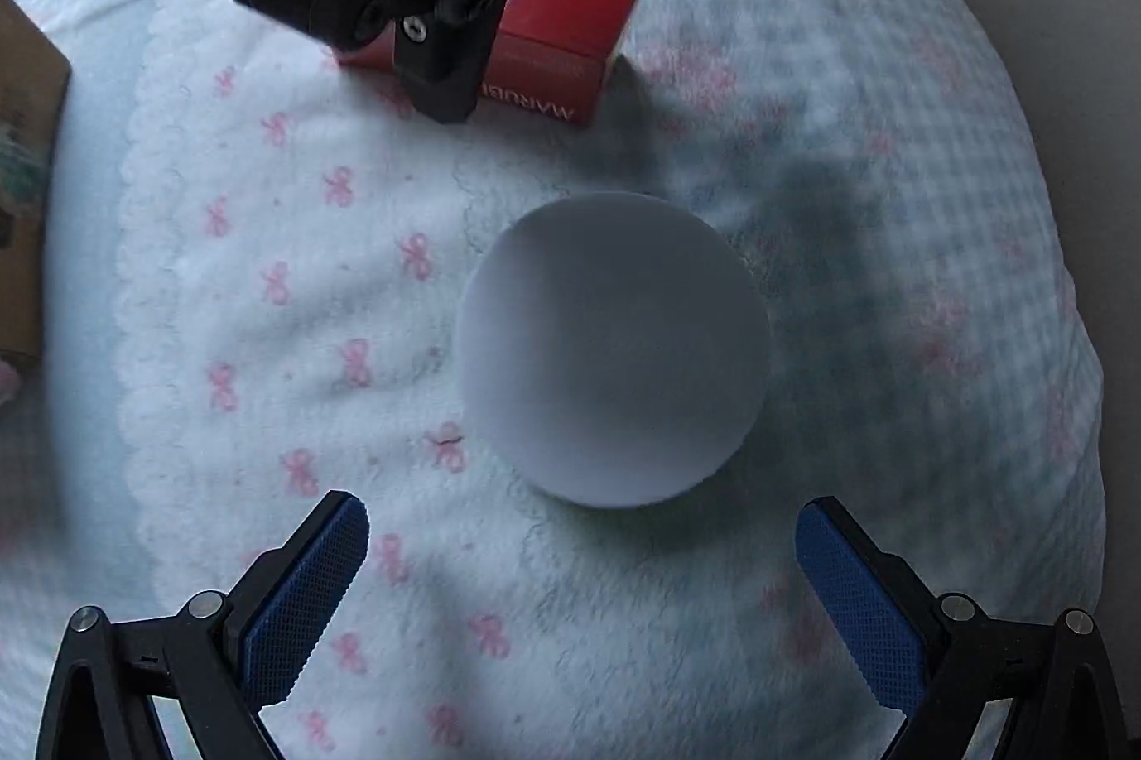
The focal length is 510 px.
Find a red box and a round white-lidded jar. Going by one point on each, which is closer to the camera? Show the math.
Red box: at (560, 26), depth ≈ 12.1 cm
Round white-lidded jar: at (615, 350), depth ≈ 9.9 cm
Comparison: 9.9 < 12.1
Closer: round white-lidded jar
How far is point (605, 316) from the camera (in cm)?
10.0
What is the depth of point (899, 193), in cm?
17.1
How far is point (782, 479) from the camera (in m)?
0.148
